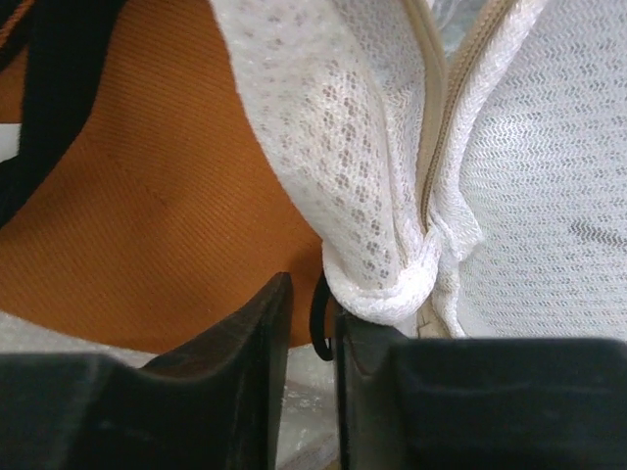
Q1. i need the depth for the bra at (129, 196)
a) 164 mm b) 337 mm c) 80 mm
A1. a

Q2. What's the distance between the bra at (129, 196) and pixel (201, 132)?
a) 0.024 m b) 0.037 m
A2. b

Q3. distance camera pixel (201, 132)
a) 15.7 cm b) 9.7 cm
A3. a

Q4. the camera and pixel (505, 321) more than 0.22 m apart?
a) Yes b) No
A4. b

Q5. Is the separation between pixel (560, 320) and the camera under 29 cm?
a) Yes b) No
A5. a

